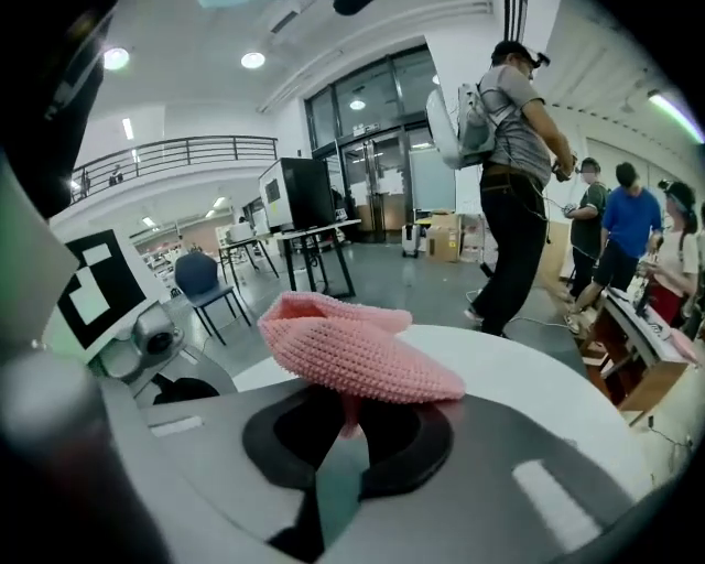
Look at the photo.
Is distance camera to the surface at x=474, y=195 smaller than 1.7 m? (Y/N)
N
Say how much deeper the surface at x=468, y=279 sits than the surface at x=264, y=190. Measure in meters. Answer in a sentence.
It's 0.73 m farther away.
Give an estimate of the distance between the surface at x=468, y=279 and the surface at x=264, y=190. Measure in meters. Tell me briefly.
2.26 m or so.
